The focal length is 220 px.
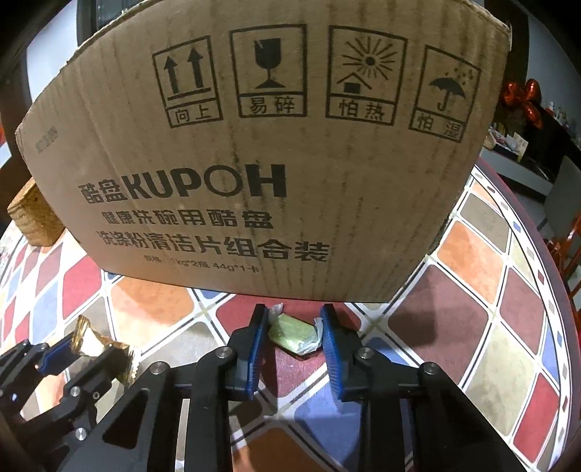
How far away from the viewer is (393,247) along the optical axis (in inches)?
3.21

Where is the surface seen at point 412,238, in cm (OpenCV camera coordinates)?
(4.5, -0.4, 7.6)

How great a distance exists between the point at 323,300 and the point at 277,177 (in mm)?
85

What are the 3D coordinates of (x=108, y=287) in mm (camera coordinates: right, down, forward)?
(-157, 32, 139)

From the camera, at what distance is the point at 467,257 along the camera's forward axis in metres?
0.149

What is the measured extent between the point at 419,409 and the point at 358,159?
82 mm

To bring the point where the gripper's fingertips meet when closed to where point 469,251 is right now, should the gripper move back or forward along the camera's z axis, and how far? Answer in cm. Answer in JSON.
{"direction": "forward", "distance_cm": 2.3}

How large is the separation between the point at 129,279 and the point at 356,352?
170mm

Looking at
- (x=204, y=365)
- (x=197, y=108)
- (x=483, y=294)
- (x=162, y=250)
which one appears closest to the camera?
(x=197, y=108)

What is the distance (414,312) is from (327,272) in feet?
0.236

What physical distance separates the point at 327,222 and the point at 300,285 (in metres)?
0.048

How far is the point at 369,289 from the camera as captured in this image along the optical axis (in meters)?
0.112

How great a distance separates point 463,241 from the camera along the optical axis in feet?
0.524

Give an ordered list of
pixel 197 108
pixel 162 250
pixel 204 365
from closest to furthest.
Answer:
pixel 197 108, pixel 204 365, pixel 162 250

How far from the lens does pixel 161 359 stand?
0.108 metres

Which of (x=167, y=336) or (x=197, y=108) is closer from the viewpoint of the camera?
(x=197, y=108)

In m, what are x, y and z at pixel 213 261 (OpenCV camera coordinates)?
(-0.039, 0.006, 0.104)

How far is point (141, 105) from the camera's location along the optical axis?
1.65 inches

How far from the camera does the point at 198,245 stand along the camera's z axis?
9.4 centimetres

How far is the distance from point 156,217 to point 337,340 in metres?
0.091

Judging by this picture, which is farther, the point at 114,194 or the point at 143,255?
the point at 143,255

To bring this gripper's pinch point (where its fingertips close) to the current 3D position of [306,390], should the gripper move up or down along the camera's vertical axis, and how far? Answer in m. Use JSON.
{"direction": "down", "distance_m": 0.037}

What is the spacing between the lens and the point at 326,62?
0.035 m

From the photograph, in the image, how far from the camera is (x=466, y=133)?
0.041 meters

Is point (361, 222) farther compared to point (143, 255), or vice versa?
point (143, 255)

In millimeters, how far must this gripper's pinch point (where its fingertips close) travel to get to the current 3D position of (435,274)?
106

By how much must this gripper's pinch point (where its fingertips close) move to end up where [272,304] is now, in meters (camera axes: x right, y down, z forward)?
(-0.014, -0.004, 0.002)
